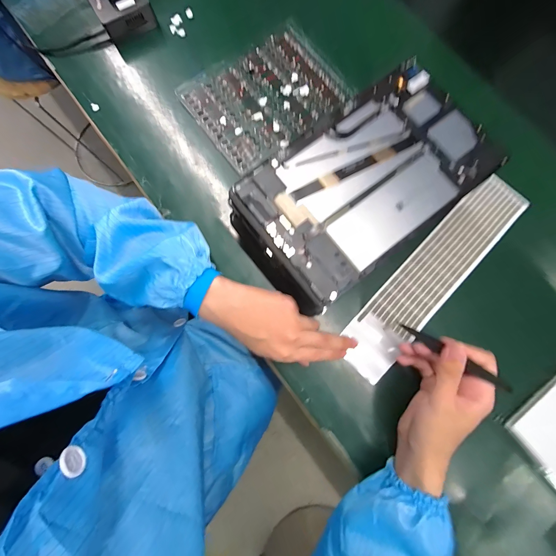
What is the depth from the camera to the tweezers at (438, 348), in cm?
26.1
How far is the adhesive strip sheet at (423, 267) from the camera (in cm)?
34.1
